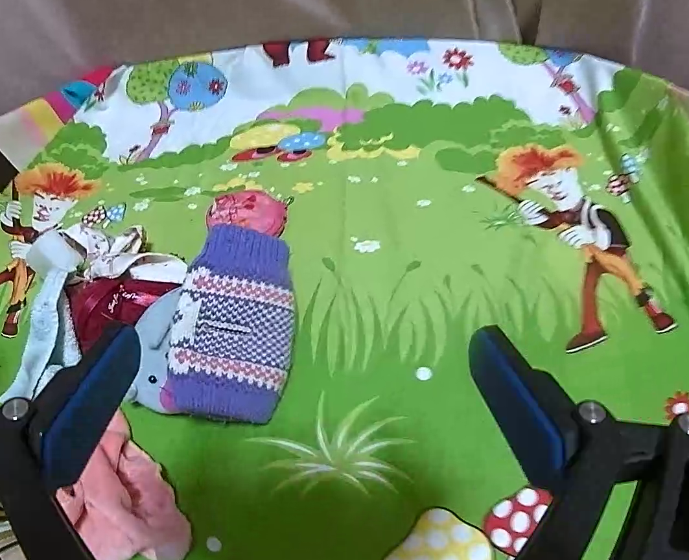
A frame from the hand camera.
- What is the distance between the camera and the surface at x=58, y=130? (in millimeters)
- 450 millimeters.
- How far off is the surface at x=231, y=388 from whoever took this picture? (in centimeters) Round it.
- 23 centimeters.
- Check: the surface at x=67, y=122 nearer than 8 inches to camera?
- No.
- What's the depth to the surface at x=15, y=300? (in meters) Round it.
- 0.32 meters.
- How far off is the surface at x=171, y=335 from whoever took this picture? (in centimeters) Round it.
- 23 centimeters.
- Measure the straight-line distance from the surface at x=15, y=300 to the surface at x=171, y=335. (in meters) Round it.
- 0.26 meters.
